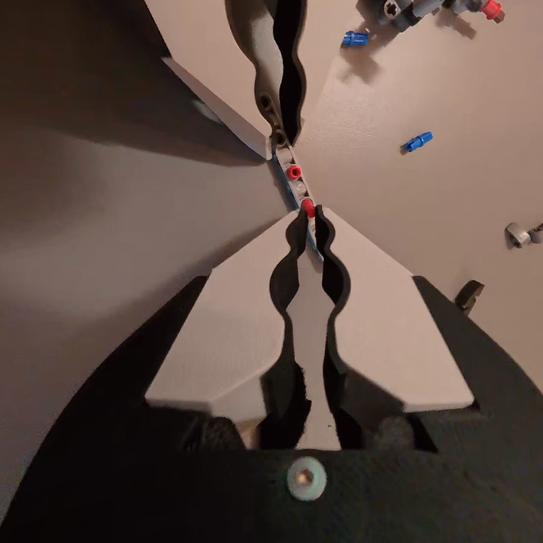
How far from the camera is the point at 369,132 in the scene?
0.525 ft

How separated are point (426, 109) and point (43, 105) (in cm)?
17.0

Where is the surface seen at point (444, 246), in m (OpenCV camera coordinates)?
(0.102, -0.015, 0.186)

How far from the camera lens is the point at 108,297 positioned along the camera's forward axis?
15.9 centimetres

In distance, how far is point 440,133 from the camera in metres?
0.167

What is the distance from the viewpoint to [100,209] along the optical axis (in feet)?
0.487

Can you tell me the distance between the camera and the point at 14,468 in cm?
17.1

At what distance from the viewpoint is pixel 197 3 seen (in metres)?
0.084

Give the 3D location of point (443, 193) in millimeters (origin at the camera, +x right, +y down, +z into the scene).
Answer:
(98, -45, 177)

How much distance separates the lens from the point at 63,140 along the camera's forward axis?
0.139 m

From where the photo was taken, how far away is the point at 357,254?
0.330 feet

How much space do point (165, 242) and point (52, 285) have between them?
0.047 m

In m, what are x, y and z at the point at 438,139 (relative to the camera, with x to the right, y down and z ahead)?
(0.091, -0.072, 0.168)

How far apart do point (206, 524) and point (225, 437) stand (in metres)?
0.013

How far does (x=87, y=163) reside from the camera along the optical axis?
0.143 metres
